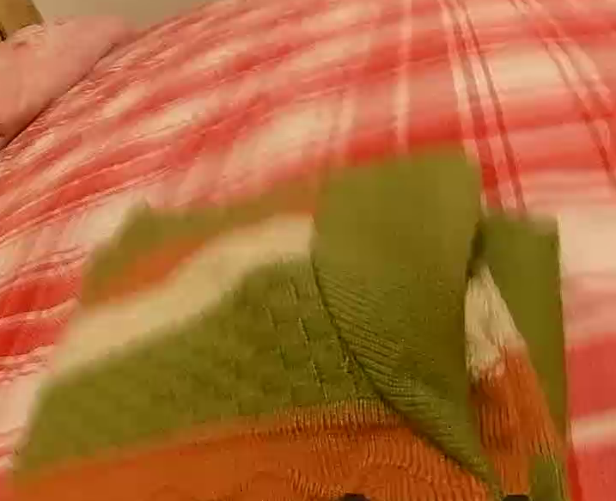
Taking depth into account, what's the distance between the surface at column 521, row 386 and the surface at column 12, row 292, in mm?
My estimate is 353mm.
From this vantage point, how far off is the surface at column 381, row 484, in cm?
It's about 10.8cm away.
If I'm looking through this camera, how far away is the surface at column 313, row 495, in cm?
The surface at column 313, row 495 sits about 11.2cm away.
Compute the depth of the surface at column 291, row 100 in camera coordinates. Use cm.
Somewhere near 36.8cm.
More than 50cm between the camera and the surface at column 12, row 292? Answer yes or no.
no
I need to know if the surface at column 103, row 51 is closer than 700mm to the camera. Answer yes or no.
no
